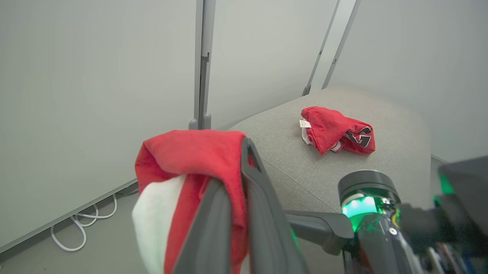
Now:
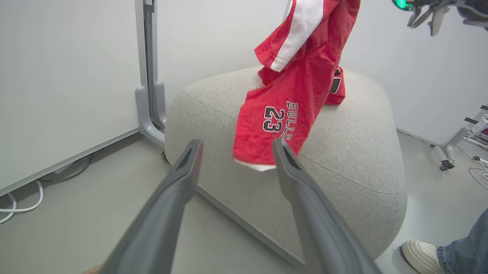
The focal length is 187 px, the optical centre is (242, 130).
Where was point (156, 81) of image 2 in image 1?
[205, 114]
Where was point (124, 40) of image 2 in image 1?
[185, 87]
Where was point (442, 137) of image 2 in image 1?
out of view
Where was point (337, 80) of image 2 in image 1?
[367, 138]
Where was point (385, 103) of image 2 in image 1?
[423, 145]
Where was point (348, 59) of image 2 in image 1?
[390, 89]
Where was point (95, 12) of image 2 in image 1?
[167, 70]
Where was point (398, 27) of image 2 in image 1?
[445, 57]
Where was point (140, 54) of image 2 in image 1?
[196, 95]
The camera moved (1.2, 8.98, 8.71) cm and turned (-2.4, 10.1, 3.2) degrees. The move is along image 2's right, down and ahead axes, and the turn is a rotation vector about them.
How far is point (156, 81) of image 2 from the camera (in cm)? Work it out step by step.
In image 1: (205, 114)
Lens distortion: small
Without the rotation = (205, 114) rotated by (2.4, -10.1, -3.2) degrees = (168, 108)
Shift in y = 108 − 81 = 27 px
Pixels from centre = 108 − 130 = -22 px
Depth = (focal length × move down − pixels from centre × move ahead) ÷ shift = (187 × 8.98 − (-22) × 8.71) ÷ 27 = (1679.26 − (-191.62)) ÷ 27 = 1870.88 ÷ 27 = 69.3 cm
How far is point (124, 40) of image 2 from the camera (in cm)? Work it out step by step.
In image 1: (185, 87)
Lens distortion: small
Without the rotation = (185, 87) rotated by (2.4, -10.1, -3.2) degrees = (143, 80)
Shift in y = 80 − 40 = 40 px
Pixels from centre = 80 − 130 = -50 px
Depth = (focal length × move down − pixels from centre × move ahead) ÷ shift = (187 × 8.98 − (-50) × 8.71) ÷ 40 = (1679.26 − (-435.5)) ÷ 40 = 2114.76 ÷ 40 = 52.9 cm
